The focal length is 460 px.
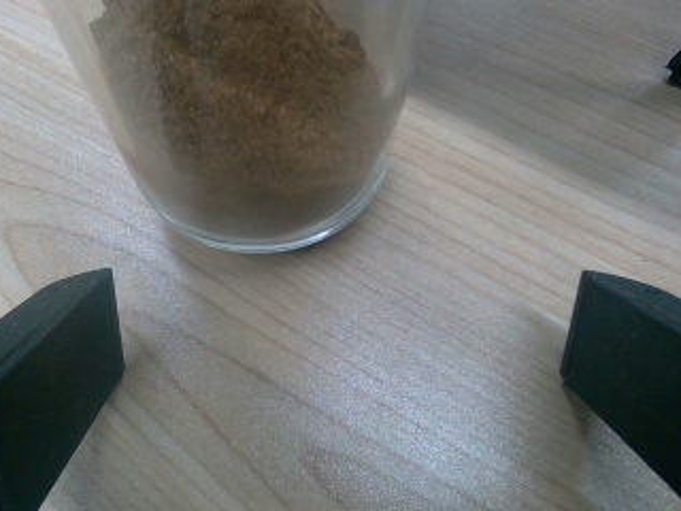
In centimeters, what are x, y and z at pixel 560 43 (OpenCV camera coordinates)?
(5.7, -5.5, 12.5)

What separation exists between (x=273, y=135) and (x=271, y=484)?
0.177 ft

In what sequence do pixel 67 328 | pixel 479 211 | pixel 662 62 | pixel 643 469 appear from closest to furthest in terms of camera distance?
pixel 67 328 < pixel 643 469 < pixel 479 211 < pixel 662 62

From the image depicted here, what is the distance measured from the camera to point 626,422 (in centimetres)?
6.7

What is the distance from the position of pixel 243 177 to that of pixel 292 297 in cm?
2.8

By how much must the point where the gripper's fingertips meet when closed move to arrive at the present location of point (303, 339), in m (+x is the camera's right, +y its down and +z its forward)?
(-0.006, 0.009, -0.029)

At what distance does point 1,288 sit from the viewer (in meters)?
0.08

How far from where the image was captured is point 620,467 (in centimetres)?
7.8

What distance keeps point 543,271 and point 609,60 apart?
0.07m

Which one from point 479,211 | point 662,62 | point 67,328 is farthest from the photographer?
point 662,62

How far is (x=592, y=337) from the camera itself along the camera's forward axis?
0.237ft

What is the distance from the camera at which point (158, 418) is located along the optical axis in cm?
7.6

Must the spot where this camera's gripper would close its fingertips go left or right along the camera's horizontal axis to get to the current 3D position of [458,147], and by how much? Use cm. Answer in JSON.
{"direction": "right", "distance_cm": 2.8}

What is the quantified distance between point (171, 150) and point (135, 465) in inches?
2.00

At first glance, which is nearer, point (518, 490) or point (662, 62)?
point (518, 490)

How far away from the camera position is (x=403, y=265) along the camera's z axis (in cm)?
9.2

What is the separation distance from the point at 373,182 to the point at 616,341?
0.05 metres

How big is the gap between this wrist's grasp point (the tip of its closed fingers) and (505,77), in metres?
0.07

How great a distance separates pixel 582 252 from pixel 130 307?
8.9 centimetres

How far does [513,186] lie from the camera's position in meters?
0.10

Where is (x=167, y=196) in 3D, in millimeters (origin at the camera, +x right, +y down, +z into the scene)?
(-29, -10, 76)

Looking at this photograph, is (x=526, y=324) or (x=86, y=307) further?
(x=526, y=324)

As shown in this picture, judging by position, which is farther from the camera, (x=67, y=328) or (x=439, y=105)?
(x=439, y=105)

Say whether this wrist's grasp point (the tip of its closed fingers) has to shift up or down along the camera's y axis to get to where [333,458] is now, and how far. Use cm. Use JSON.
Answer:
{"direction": "down", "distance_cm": 2.7}

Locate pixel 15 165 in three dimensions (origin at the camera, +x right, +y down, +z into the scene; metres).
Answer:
(-0.072, -0.020, 0.096)

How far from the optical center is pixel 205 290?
0.285 ft

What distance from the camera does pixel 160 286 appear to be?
0.09 m
